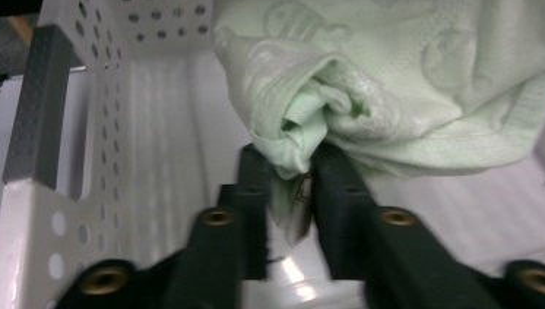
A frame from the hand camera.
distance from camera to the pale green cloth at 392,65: 9.5 centimeters
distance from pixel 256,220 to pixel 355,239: 2.4 centimeters
